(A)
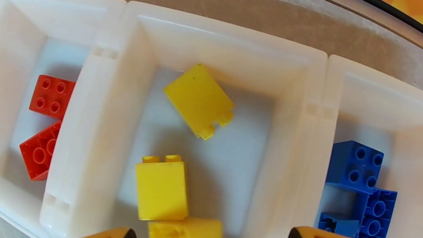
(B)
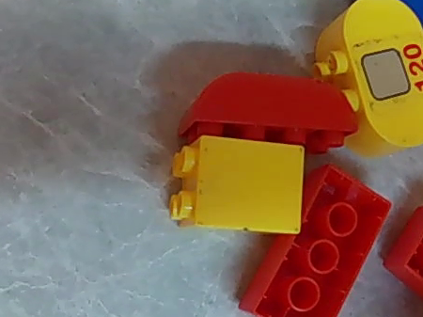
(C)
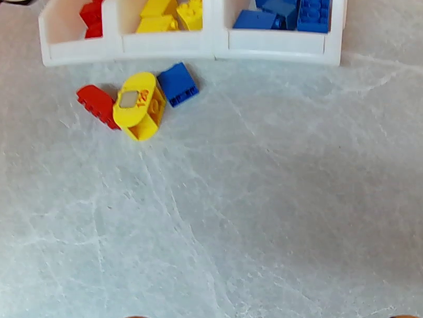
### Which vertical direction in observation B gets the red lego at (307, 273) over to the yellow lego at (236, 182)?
up

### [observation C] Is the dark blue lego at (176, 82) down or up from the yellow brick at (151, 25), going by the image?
down

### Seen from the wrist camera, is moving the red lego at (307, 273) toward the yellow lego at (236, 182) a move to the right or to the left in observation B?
left

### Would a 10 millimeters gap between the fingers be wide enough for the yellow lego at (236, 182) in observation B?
no

